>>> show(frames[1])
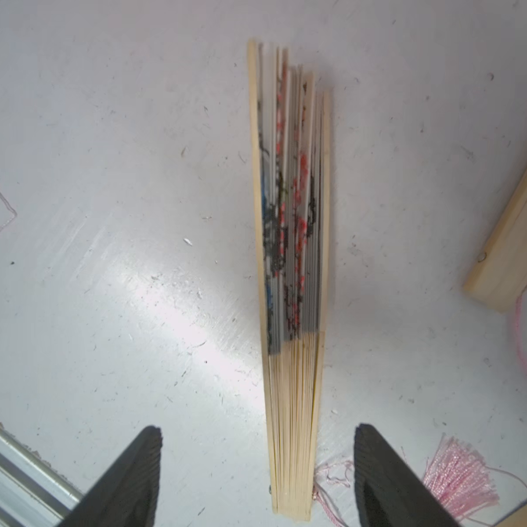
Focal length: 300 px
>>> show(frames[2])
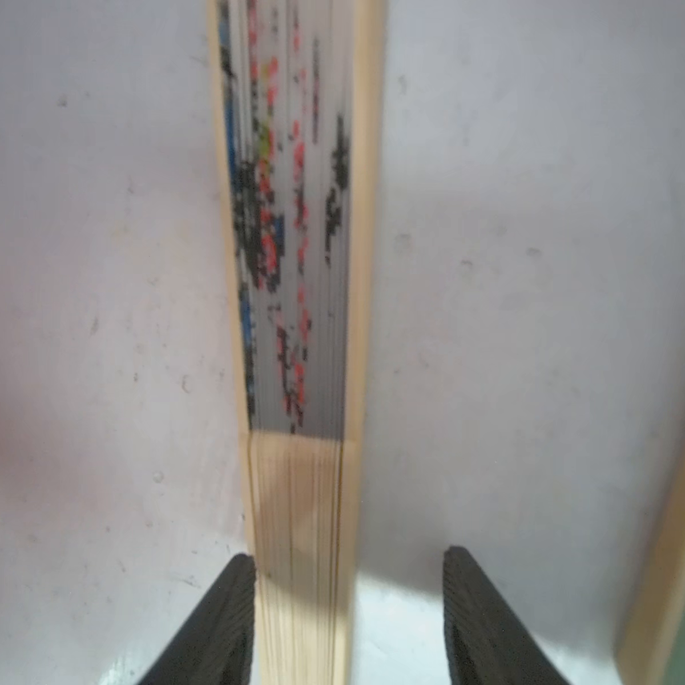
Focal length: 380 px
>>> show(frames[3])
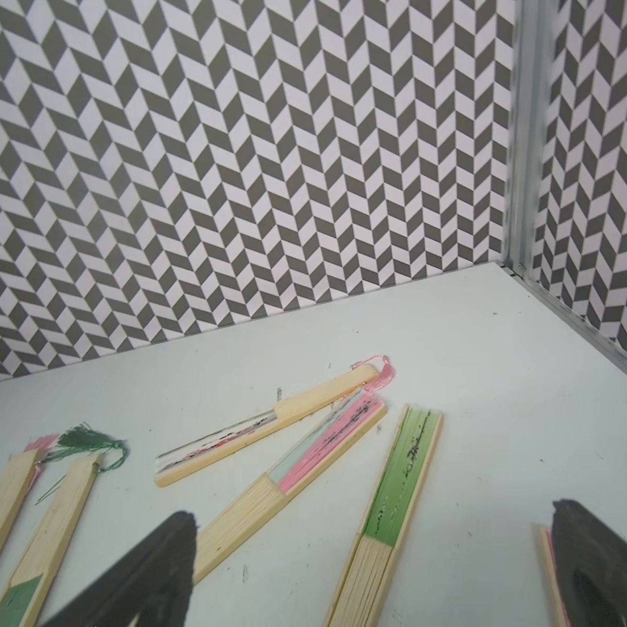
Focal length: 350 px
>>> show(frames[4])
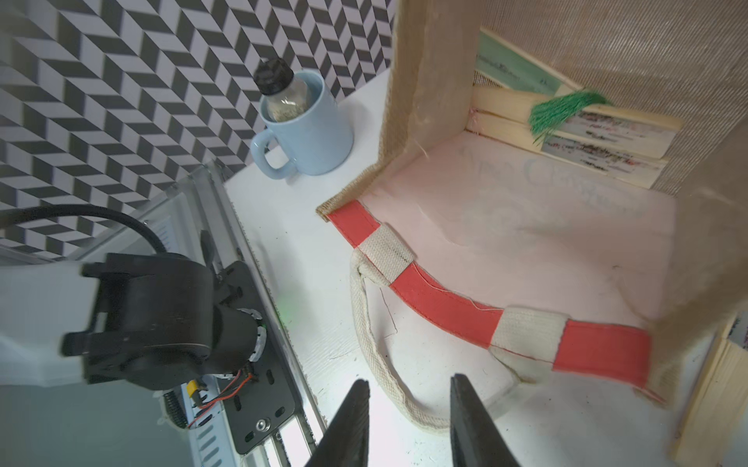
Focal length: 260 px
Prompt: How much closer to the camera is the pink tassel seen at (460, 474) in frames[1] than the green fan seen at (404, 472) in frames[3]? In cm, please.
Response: 9 cm.

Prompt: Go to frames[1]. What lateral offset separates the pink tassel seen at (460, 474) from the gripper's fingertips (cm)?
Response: 13 cm to the right.

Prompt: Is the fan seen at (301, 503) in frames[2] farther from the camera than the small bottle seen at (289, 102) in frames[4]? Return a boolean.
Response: False

